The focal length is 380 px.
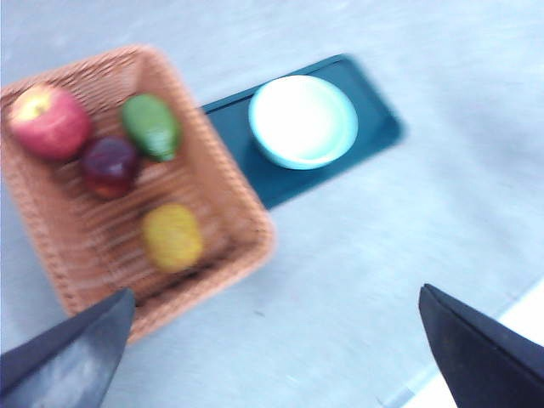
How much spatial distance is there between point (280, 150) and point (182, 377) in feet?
0.92

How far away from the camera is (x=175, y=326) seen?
0.40 m

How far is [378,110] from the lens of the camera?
55.3 centimetres

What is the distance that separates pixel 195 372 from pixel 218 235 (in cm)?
14.1

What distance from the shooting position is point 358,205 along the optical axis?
49.0 cm

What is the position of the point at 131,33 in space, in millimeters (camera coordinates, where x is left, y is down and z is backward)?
(200, -233, -528)

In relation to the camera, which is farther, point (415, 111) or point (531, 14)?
point (531, 14)

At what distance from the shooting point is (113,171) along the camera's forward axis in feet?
1.25

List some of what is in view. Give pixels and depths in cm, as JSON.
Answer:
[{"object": "red apple", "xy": [48, 121], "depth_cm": 37.4}, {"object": "basket", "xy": [77, 246], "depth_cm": 38.6}, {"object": "teal bowl", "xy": [303, 121], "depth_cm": 50.6}, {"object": "yellow-brown fruit", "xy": [172, 236], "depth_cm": 37.3}, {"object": "dark red-purple fruit", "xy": [109, 167], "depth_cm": 37.9}, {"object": "green fruit", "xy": [150, 127], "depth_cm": 40.7}]

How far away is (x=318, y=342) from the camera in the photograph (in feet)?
1.36

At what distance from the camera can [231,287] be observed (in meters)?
0.42

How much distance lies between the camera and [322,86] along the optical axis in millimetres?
486

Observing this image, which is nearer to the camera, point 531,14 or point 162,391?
point 162,391

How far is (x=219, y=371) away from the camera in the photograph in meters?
0.39

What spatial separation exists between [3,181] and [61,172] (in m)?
0.06

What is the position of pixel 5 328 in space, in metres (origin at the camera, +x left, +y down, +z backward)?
(0.260, 0.118, -0.367)

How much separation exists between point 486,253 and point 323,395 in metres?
0.28

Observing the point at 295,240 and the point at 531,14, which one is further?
the point at 531,14
